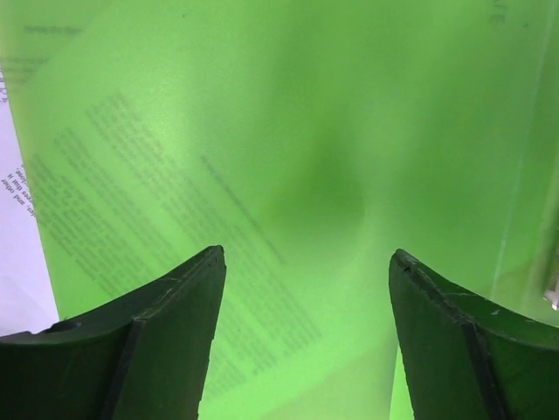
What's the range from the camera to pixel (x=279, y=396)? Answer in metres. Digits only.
0.229
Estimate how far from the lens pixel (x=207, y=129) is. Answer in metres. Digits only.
0.179
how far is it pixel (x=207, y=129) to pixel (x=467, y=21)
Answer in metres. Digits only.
0.125
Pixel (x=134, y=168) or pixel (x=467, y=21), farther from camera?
pixel (x=134, y=168)
